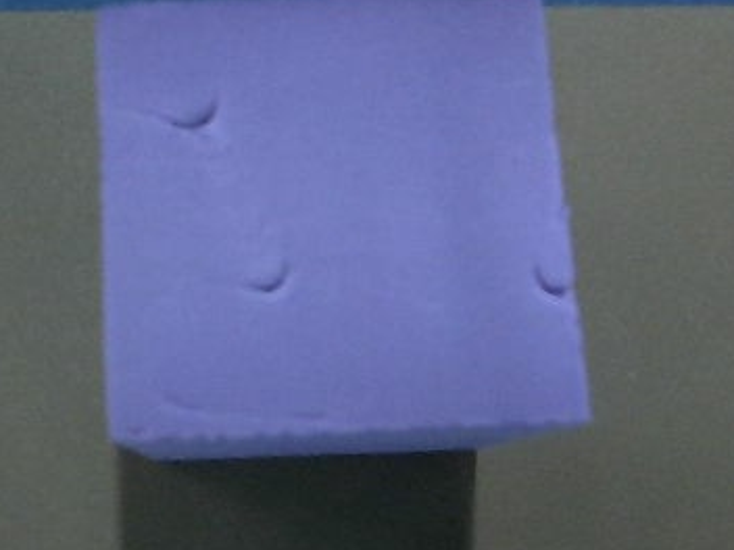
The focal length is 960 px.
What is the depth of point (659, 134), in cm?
19.0
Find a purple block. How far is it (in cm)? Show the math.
Location: (336, 230)
Endpoints: (105, 233), (565, 216)
Size in pixels = sqrt((565 - 105)^2 + (233 - 216)^2) = 460 px
Physical size: about 6.0 cm
Depth = focal length * physical size / size in pixels = 960 * 6.0 / 460 = 12.5 cm
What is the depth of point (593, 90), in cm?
19.2
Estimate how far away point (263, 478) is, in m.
0.181
